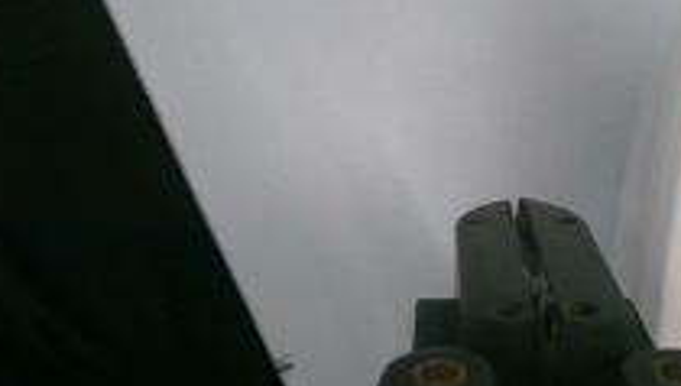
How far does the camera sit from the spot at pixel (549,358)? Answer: 7.6 cm
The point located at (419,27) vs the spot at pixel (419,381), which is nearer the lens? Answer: the spot at pixel (419,381)
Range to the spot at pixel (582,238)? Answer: 9.8 cm
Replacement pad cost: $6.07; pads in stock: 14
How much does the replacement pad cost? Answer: $6.07
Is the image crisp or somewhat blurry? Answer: Somewhat blurry.
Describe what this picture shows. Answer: A dark gripper with closed jaws is at the lower right in front of a plain pale grey surface, with a large black area along the left side.
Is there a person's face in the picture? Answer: No, there isn't.
